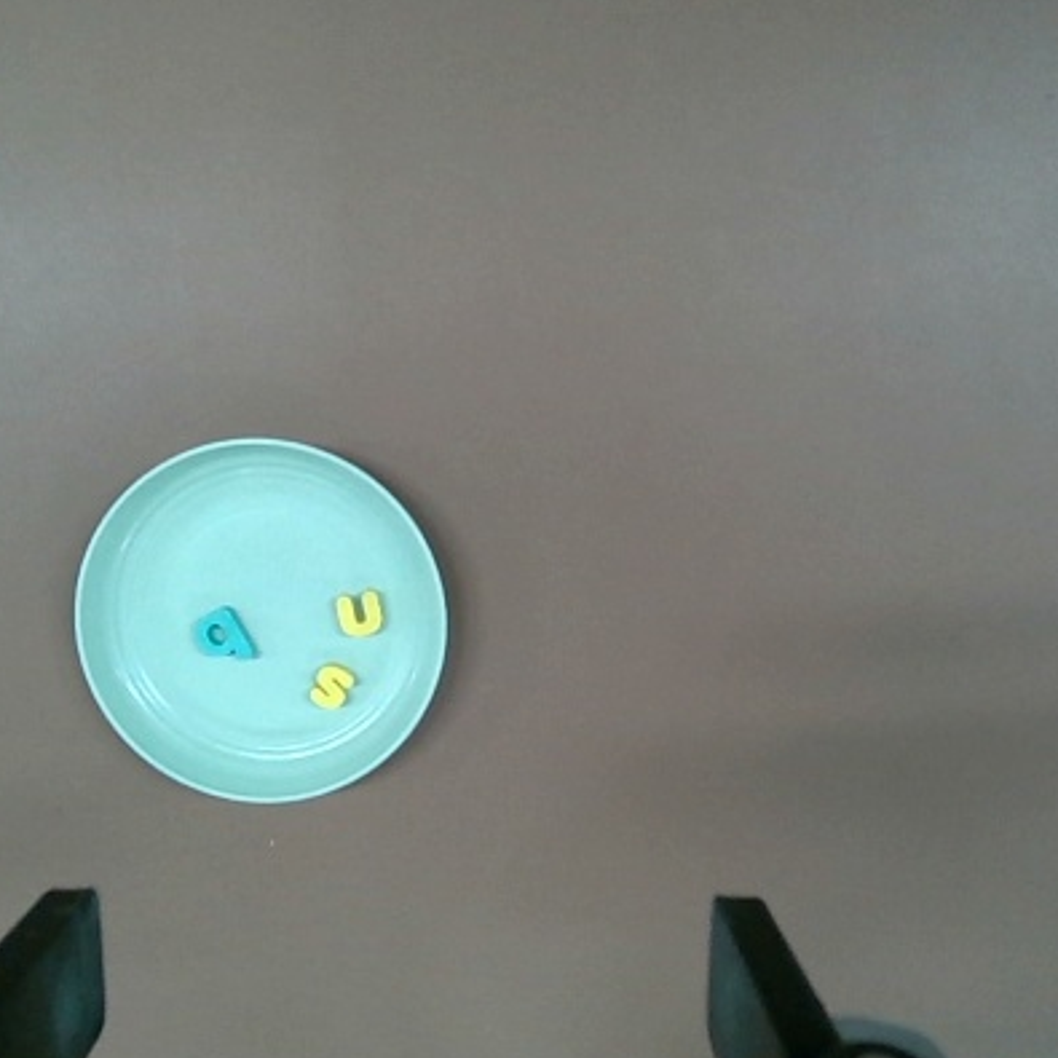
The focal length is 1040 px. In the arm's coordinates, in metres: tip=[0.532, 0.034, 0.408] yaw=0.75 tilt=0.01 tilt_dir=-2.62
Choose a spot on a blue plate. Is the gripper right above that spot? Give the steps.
Blue plate: at (266, 531)
Spot straight below the gripper: (466, 567)
Offset right in the picture ≈ -0.108 m
Offset up in the picture ≈ 0.022 m
Picture right, in the arm's axes = (cos(yaw), sin(yaw)) = (cos(0.75), sin(0.75)) = (0.732, 0.682)
Picture up, in the arm's axes = (-sin(yaw), cos(yaw)) = (-0.682, 0.732)
Move = offset right * picture right + offset up * picture up = -0.108 * (0.732, 0.682) + 0.022 * (-0.682, 0.732) = (-0.094, -0.058) m
Target = tip + move = (0.532, 0.034) + (-0.094, -0.058) = (0.438, -0.024) m
Length of the move = sqrt((-0.094)^2 + (-0.058)^2) = 0.110 m
Lined up (within 0.02 m)? 0.110 >= 0.02, so no
